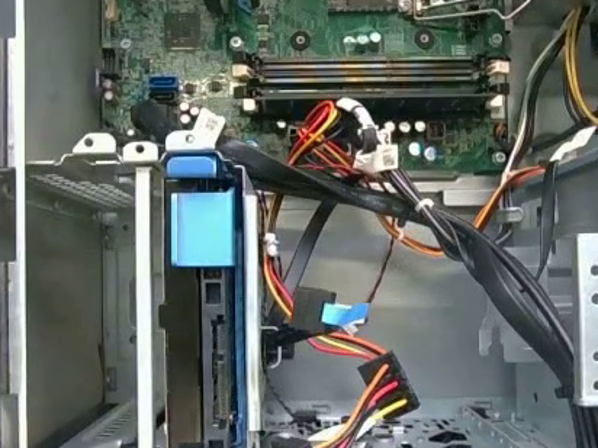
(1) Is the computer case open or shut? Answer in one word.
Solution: Open
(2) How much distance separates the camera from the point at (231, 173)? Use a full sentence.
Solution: Measured from the camera, the point at (231, 173) is 8.4 inches away.
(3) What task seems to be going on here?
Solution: Working inside a desktop computer
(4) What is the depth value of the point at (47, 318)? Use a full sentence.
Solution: The point at (47, 318) lies at roughly 10.2 inches from the camera.
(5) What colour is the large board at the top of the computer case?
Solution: The board is green.
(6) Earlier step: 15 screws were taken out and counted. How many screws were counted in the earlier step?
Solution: 15 screws were counted in the earlier step.
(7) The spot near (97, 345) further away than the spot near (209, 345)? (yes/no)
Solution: yes
